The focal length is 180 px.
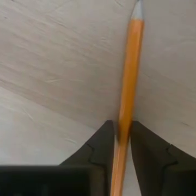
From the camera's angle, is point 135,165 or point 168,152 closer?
point 168,152

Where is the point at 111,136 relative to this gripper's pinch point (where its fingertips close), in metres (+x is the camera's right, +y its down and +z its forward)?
(-0.010, -0.001, -0.031)

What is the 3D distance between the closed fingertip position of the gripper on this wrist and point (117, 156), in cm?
1.8

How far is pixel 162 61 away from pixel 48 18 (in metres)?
0.060

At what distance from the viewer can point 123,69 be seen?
9.0 centimetres

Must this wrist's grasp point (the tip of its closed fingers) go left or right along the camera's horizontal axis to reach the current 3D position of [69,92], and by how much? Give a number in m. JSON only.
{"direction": "left", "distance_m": 0.031}

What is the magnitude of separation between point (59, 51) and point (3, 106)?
4.3 cm

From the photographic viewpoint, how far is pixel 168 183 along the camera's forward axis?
5.6 centimetres

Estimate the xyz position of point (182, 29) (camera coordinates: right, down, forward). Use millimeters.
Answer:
(42, -34, 84)

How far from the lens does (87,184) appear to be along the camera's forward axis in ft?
0.114

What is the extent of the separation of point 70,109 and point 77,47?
3.2 cm

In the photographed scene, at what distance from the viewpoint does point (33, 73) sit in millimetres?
92

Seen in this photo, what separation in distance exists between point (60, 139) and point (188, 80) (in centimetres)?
7.7

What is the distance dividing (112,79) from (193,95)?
0.044m

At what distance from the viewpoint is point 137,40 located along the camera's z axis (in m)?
0.084

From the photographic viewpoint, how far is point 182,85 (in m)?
0.091

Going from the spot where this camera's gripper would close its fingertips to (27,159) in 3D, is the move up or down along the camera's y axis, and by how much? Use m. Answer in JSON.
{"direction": "down", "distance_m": 0.018}

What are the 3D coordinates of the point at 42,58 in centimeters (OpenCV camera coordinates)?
(-2.8, -2.0, 9.0)

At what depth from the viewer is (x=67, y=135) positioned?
100mm

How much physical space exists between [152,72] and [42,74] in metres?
0.057

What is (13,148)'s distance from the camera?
103 millimetres

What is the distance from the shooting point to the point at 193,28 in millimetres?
84

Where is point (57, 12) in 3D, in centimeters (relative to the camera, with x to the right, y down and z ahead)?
(-1.9, -4.1, 8.5)

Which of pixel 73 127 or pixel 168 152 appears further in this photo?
pixel 73 127

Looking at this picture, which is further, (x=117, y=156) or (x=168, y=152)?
(x=117, y=156)
